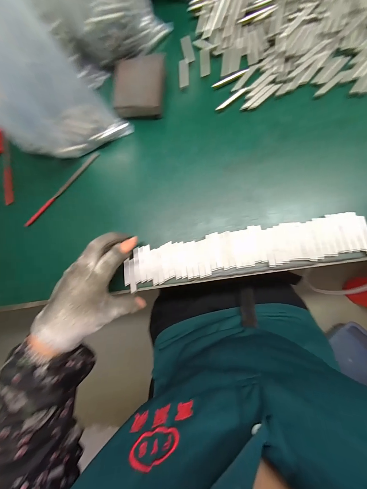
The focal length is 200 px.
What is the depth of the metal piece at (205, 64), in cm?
30.9
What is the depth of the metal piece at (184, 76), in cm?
31.2
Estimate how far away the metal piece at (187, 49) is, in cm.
31.8
